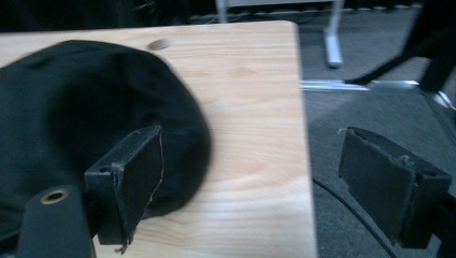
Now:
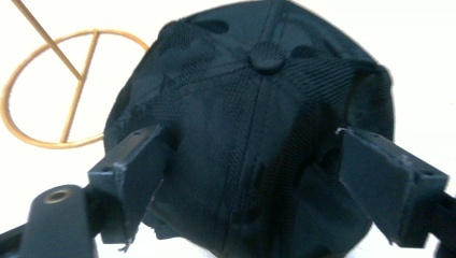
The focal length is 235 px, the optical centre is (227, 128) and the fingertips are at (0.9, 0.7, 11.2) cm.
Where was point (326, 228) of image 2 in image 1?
[108, 137]
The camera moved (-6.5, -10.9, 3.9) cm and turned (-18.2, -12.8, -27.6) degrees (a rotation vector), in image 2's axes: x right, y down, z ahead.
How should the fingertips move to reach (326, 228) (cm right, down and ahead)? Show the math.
Same point in image 1: (108, 137)
Lens distortion: small
Corrected for the turn = (108, 137) rotated by (18.2, 12.8, 27.6) degrees = (187, 21)
Shift in y = 21 − 228 = -207 px
Pixels from centre = 21 − 128 = -107 px
Depth = (focal length × move down − pixels from centre × move ahead) ÷ shift = (235 × (-10.9) − (-107) × 3.9) ÷ (-207) = (-2561.5 − (-417.3)) ÷ (-207) = -2144.2 ÷ (-207) = 10.4 cm
Right of the camera = (x − centre x) × depth ÷ focal length = (326 − 227) × 10.4 ÷ 235 = 4.4 cm
Down from the camera = (y − centre y) × depth ÷ focal length = (228 − 128) × 10.4 ÷ 235 = 4.4 cm
Offset = (right, down, depth) − fingertips = (4.4, 4.4, 10.4) − (0.9, 0.7, 11.2) = (3.5, 3.7, -0.8) cm
Is that point where the fingertips would close? no
